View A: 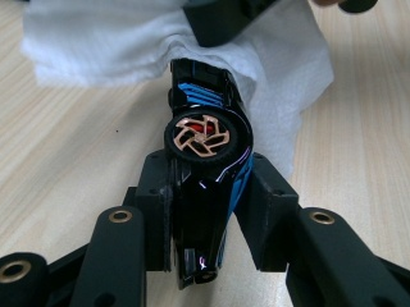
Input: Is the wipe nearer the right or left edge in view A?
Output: Left
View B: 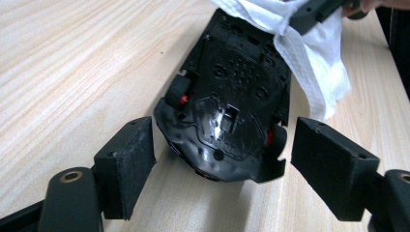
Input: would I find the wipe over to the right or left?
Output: Right
